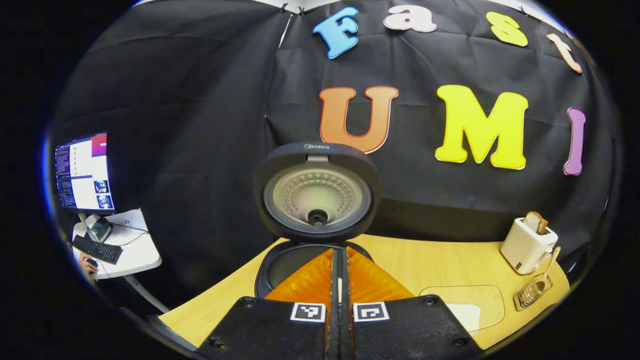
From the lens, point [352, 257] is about 12.5 cm away.
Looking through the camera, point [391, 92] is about 57.7 cm away.
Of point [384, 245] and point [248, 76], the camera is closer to point [384, 245].
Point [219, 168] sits 76.8 cm from the camera.
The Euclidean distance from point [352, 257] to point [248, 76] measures 92.4 cm.
